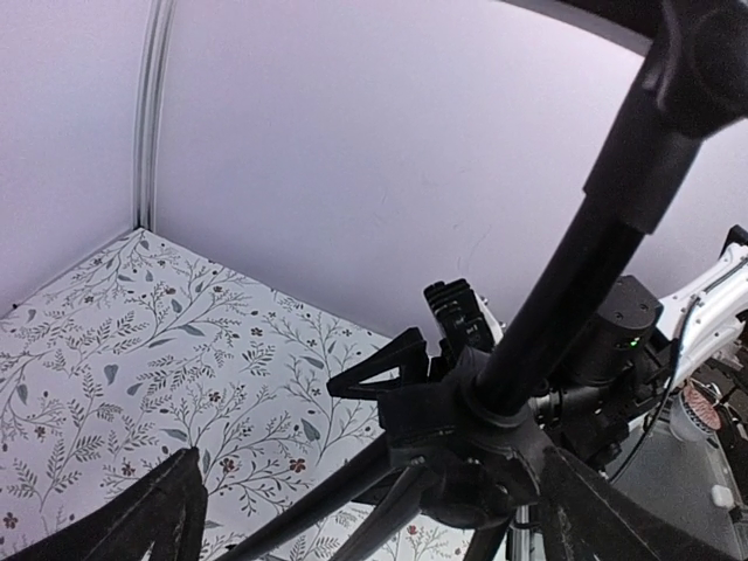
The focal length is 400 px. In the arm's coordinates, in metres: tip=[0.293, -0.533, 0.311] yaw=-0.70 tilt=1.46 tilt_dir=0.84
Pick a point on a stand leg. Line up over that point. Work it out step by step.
Stand leg: at (399, 508)
Where the gripper would land: below the picture
Offset right in the picture ≈ 0.037 m
Offset up in the picture ≈ 0.030 m
Picture right, in the arm's axes = (cos(yaw), sin(yaw)) = (cos(-0.70), sin(-0.70)) = (0.765, -0.644)
Picture up, in the arm's axes = (-sin(yaw), cos(yaw)) = (0.644, 0.765)
Move = offset right × picture right + offset up × picture up = 0.037 × (0.765, -0.644) + 0.030 × (0.644, 0.765) = (0.048, -0.001) m
Goal = tip + move = (0.293, -0.533) + (0.048, -0.001) = (0.341, -0.534) m
Distance to move = √(0.048² + (-0.001)²) = 0.048 m
Lined up before moving (within 0.02 m)? 0.048 ≥ 0.02, so no
